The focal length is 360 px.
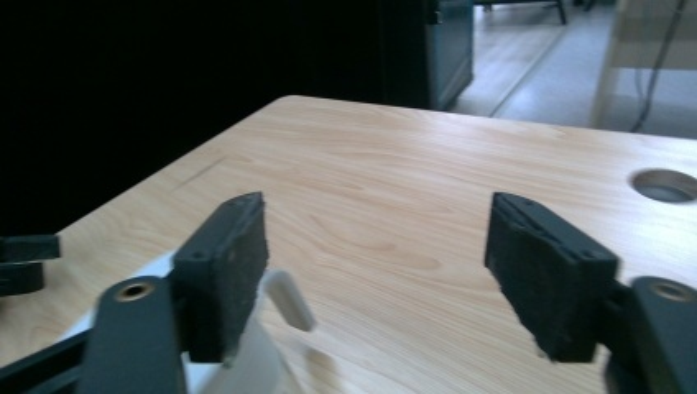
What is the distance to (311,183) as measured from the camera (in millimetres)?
413

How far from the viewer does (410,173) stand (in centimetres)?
39.1

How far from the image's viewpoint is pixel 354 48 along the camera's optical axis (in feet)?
4.545

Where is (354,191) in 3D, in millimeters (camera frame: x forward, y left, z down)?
(385, -7, -6)

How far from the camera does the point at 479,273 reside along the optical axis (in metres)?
0.270

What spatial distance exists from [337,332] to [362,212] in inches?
5.14

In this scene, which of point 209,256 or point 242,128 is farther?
point 242,128

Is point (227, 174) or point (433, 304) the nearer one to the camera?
point (433, 304)

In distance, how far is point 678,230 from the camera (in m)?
0.266

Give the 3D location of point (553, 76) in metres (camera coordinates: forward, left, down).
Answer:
(2.081, -1.203, -0.706)

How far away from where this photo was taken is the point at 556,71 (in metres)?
2.128

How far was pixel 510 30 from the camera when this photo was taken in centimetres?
293.4

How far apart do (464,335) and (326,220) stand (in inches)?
6.67

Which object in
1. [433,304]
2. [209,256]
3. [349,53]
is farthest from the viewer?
[349,53]

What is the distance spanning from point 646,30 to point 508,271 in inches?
59.16

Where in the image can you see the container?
(247, 345)

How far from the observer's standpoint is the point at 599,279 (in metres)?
0.065

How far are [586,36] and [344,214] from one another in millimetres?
2936
